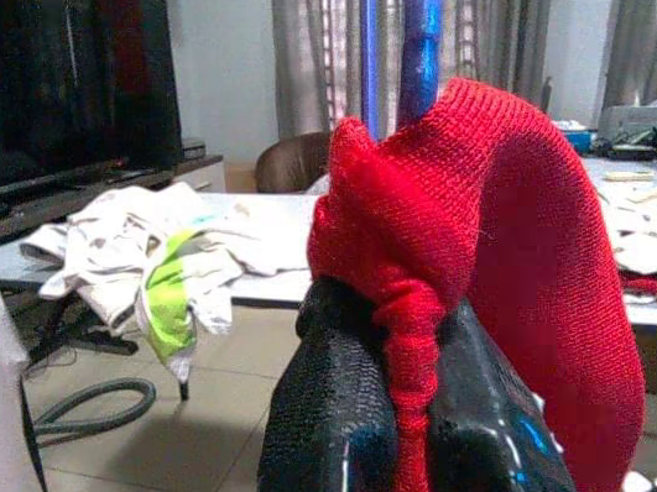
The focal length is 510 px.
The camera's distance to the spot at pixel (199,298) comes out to 0.771 metres.
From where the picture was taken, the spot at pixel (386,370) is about 0.063 metres away.
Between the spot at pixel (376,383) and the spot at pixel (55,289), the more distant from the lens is the spot at pixel (55,289).
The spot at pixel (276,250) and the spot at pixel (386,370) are 0.838 metres apart.
